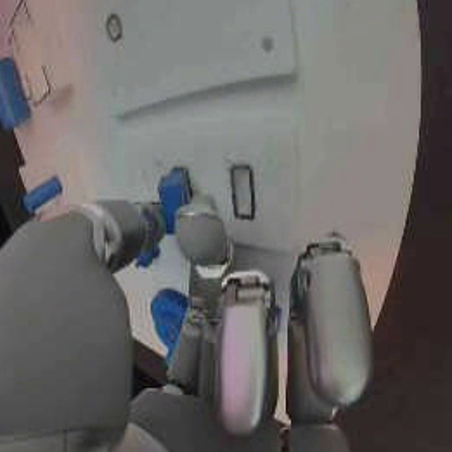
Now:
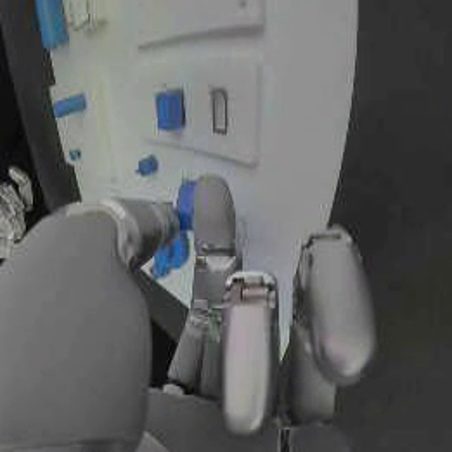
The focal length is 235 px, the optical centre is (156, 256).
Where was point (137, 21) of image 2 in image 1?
[112, 84]
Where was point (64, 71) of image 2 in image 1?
[33, 154]
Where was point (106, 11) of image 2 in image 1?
[70, 75]
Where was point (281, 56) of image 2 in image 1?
[323, 110]
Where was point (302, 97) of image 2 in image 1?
[353, 163]
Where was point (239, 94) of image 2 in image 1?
[269, 168]
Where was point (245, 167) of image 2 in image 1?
[278, 255]
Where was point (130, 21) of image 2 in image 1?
[103, 85]
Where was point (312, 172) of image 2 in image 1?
[365, 249]
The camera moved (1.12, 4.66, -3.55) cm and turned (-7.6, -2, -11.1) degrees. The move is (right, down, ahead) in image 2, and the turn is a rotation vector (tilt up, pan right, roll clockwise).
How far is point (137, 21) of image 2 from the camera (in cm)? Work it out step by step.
In image 1: (112, 84)
Lens distortion: too large to triangulate
Depth ≈ 15.4 cm
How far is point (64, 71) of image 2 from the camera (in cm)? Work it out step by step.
In image 1: (33, 154)
Lens distortion: too large to triangulate
Depth ≈ 27.1 cm
